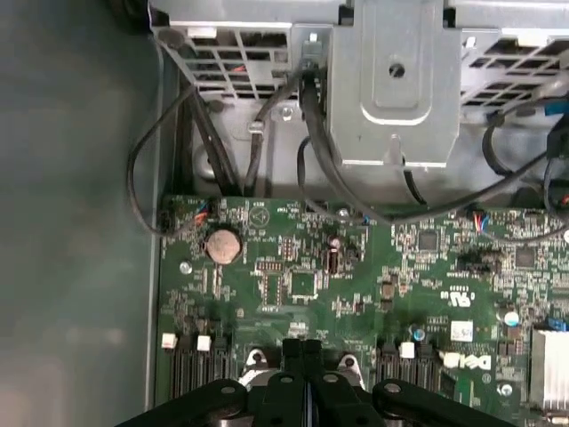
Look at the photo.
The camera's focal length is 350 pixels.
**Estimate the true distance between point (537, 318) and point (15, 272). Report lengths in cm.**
25.9 cm

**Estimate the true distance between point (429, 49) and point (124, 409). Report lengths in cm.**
22.2 cm

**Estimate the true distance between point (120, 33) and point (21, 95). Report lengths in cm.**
7.5 cm

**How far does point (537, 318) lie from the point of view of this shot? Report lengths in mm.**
208 mm

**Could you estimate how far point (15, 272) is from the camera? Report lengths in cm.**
10.8 cm

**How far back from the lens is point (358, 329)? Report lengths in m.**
0.213 m

